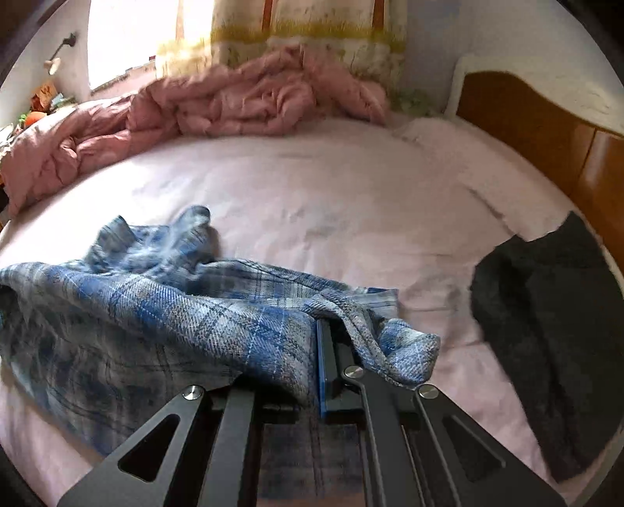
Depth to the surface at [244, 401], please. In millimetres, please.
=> ~67 mm
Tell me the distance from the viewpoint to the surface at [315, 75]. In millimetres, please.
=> ~621 mm
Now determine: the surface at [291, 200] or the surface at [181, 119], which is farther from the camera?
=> the surface at [181, 119]
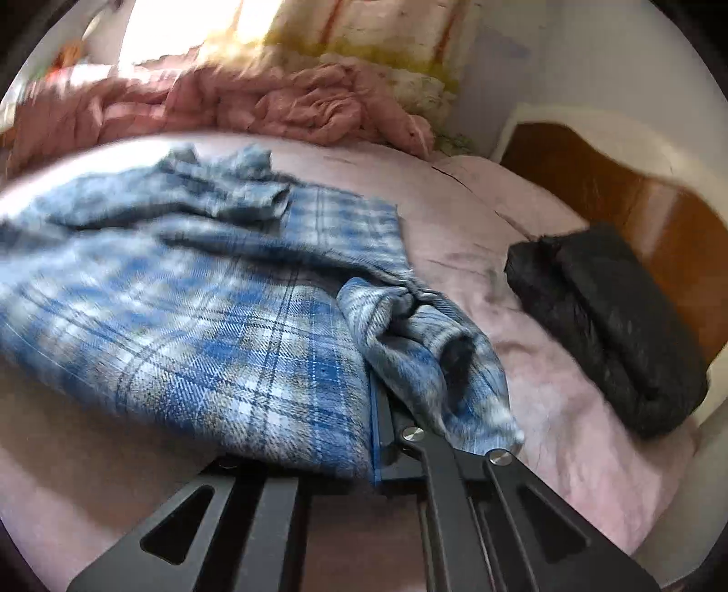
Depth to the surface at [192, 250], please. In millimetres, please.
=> ~173 mm
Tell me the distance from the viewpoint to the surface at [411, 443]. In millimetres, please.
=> ~79 mm
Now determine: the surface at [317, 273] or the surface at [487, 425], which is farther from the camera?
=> the surface at [317, 273]
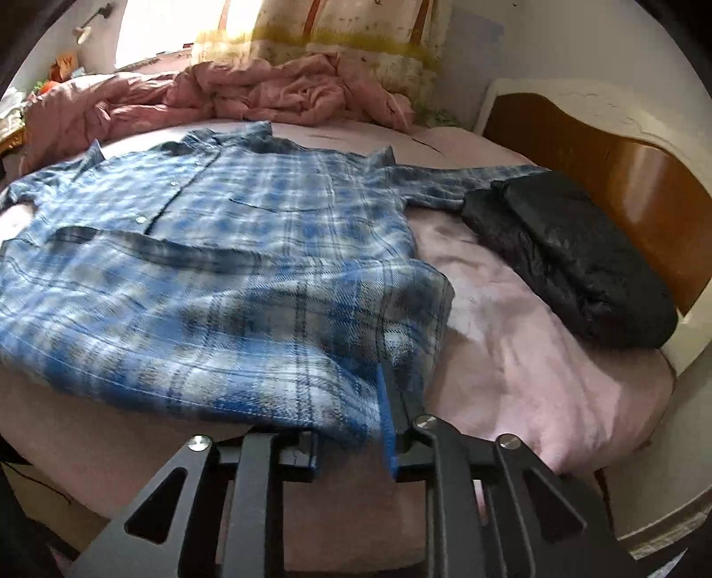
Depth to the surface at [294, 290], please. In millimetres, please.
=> ~116 mm
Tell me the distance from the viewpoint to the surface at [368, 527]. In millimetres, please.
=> ~96 mm
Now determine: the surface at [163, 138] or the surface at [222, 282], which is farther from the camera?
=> the surface at [163, 138]
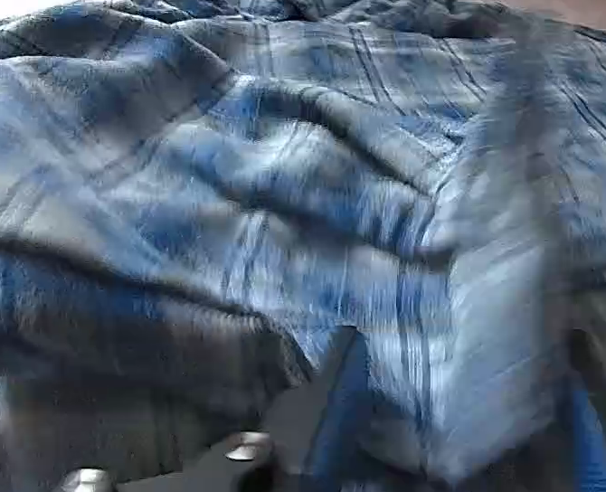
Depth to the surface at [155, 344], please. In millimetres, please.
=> ~113 mm
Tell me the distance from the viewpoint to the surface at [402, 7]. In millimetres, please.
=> ~304 mm
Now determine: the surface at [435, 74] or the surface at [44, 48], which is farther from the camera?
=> the surface at [435, 74]
